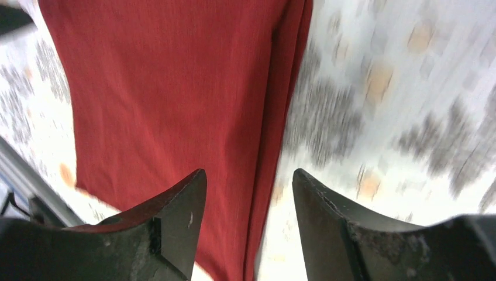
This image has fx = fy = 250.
Straight-line distance, gripper fingertips to the dark red cloth @ column 181, row 67, in centimeters? Leave out the unit.
9.5

